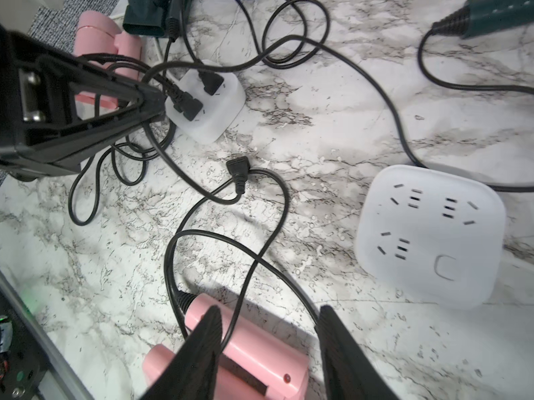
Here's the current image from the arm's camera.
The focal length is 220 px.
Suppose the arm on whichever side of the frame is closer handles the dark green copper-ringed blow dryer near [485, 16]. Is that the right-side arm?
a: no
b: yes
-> b: yes
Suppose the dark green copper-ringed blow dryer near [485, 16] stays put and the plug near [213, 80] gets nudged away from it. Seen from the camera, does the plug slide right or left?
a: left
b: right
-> a: left
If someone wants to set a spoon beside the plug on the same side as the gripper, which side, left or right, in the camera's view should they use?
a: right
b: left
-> a: right
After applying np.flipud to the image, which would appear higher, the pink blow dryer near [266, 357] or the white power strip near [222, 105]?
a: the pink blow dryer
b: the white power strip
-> a: the pink blow dryer
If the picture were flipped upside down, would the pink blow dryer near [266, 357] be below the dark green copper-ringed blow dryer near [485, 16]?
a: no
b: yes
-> a: no
